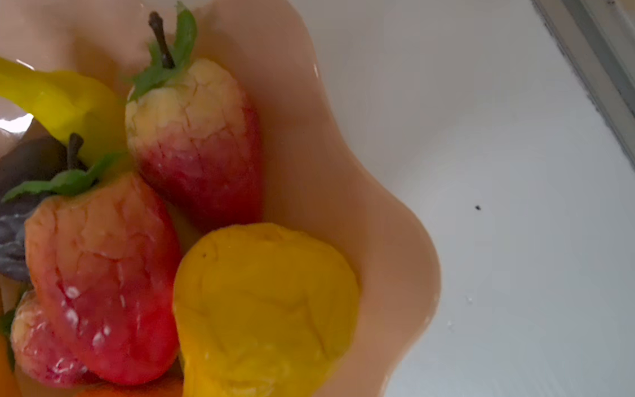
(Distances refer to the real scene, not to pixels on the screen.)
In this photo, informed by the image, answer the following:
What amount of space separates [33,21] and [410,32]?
0.171 m

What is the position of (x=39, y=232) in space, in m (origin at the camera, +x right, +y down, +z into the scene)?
(-0.090, 0.010, 0.109)

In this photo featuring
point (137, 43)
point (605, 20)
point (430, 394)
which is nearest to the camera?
point (137, 43)

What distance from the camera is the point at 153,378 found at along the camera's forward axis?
5.40 inches

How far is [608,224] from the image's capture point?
0.643 feet

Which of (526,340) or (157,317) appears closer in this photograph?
(157,317)

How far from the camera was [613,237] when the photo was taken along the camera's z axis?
0.642 feet

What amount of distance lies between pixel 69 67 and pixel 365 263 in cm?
14.3

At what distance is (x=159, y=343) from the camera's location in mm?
130

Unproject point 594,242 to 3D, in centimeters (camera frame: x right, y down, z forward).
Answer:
(12.3, 2.0, 19.5)

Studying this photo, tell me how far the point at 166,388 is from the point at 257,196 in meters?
0.081

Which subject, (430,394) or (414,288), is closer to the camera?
(414,288)

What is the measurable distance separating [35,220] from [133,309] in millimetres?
43

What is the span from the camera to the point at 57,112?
0.410 feet

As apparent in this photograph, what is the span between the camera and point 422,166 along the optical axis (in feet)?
0.647

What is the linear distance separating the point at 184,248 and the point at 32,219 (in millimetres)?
52

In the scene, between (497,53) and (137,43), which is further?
(497,53)

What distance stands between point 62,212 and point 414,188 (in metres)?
0.154

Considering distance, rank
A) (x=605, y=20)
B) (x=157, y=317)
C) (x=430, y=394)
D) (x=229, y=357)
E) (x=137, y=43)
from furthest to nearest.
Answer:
1. (x=605, y=20)
2. (x=430, y=394)
3. (x=137, y=43)
4. (x=157, y=317)
5. (x=229, y=357)

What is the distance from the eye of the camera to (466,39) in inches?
7.95

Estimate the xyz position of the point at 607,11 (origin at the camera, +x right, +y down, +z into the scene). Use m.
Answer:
(0.159, -0.097, 0.250)

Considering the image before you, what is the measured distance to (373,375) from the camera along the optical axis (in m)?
0.140

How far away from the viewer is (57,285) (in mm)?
106
